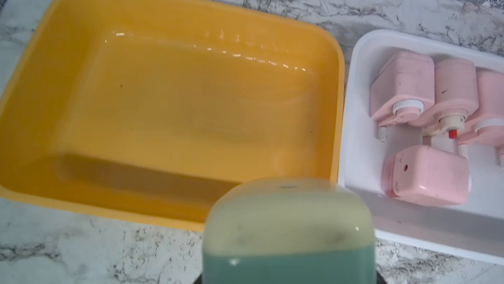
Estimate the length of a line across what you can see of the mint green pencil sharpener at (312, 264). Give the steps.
Actual size ≈ 5.2 cm
Edges: (202, 264), (375, 264)
Size in pixels = 375 - 202 = 173 px
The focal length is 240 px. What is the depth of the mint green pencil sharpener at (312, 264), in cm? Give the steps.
Distance = focal length * actual size / size in pixels = 240 * 5.2 / 173 = 7.2 cm
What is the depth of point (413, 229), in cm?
30.4
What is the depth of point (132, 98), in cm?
31.7
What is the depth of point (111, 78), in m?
0.321
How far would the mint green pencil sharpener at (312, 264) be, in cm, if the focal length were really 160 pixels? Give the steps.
Distance = focal length * actual size / size in pixels = 160 * 5.2 / 173 = 4.8 cm
